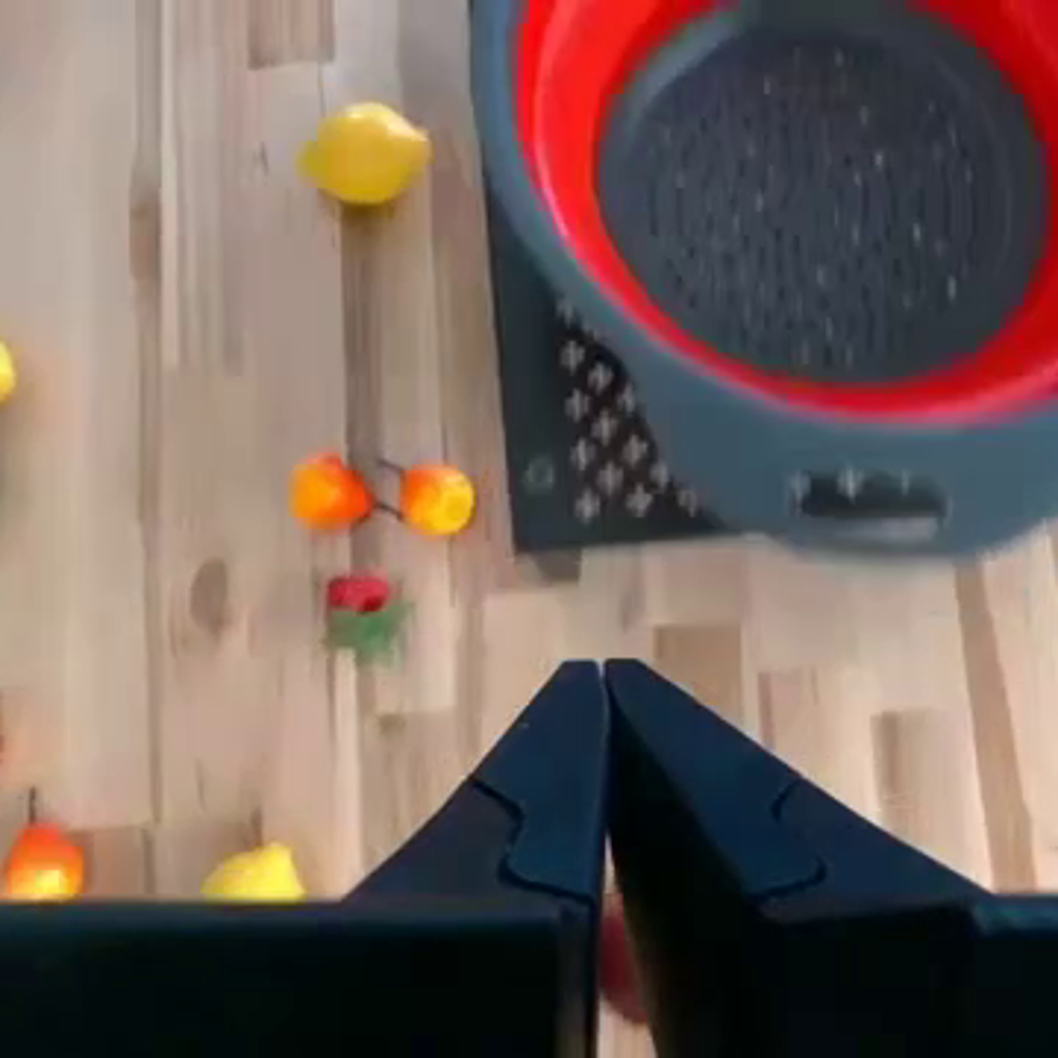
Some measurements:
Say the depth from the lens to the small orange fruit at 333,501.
16.4 in.
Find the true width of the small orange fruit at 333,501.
1.3 in.
